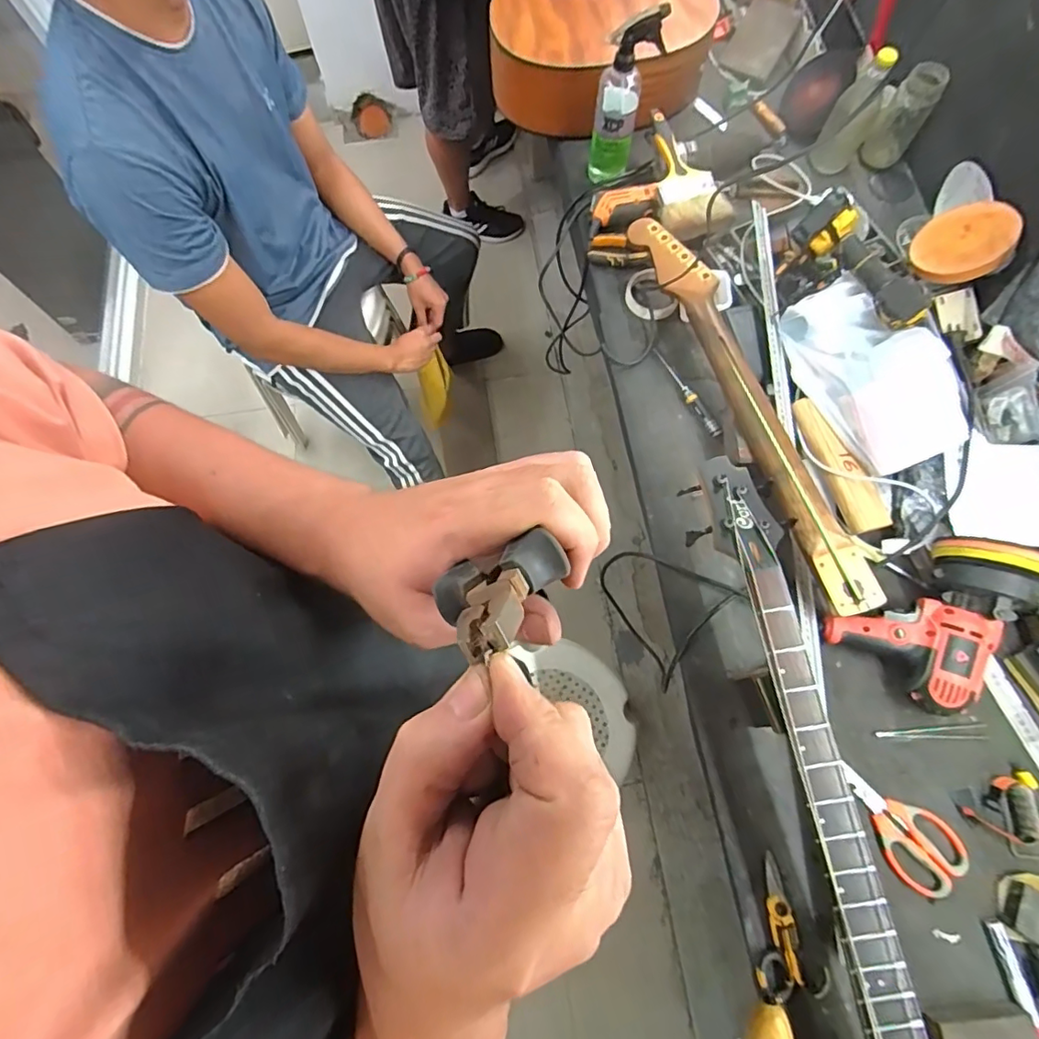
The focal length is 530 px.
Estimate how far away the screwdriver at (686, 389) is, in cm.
81.5
